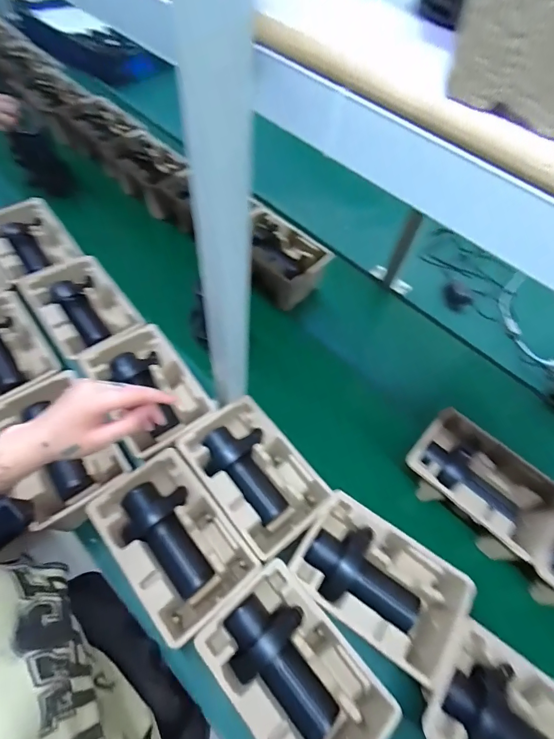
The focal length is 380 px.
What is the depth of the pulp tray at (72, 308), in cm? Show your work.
Edges: (16, 284), (144, 323)
Physical size ≈ 26.0 cm
Apparent size = √((144 - 16)² + (323 - 284)²) = 134 px
Depth = focal length × physical size / apparent size = 380 × 26.0 / 134 = 73.7 cm
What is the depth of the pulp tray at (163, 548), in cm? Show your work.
Edges: (116, 480), (214, 613)
Physical size ≈ 24.7 cm
Apparent size = √((214 - 116)² + (613 - 480)²) = 165 px
Depth = focal length × physical size / apparent size = 380 × 24.7 / 165 = 56.9 cm
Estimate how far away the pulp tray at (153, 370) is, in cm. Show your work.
Edges: (107, 338), (174, 440)
Physical size ≈ 21.5 cm
Apparent size = √((174 - 107)² + (440 - 338)²) = 122 px
Depth = focal length × physical size / apparent size = 380 × 21.5 / 122 = 67.0 cm
